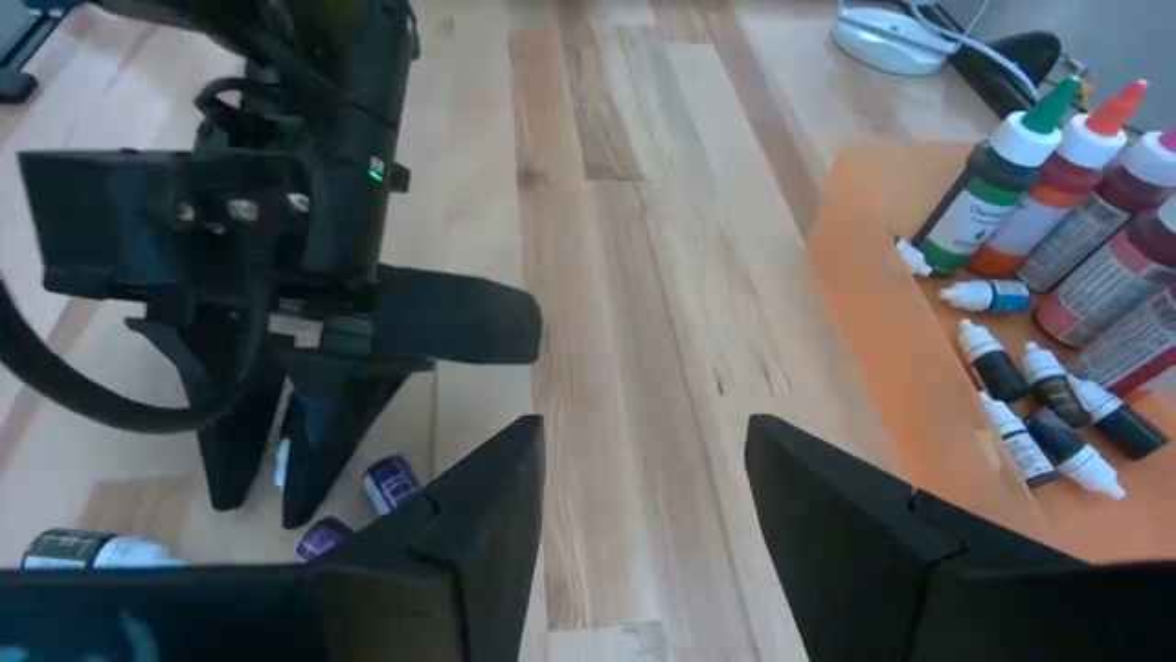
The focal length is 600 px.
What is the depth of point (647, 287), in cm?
33.3
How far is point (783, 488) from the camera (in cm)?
9.0
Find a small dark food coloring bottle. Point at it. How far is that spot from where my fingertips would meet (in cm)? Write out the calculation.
Where the fingertips would meet: pixel (647, 438), depth ≈ 10.9 cm
Small dark food coloring bottle: pixel (989, 359), depth ≈ 30.7 cm
Ahead = object depth - fingertip depth = 30.7 - 10.9 = 19.8 cm
Right of the fingertips ≈ 19.6 cm
Down from the fingertips ≈ -0.7 cm
Distance = √(ahead² + right² + down²) = √(19.8² + 19.6² + (-0.7)²) = 27.9 cm
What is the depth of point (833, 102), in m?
0.478
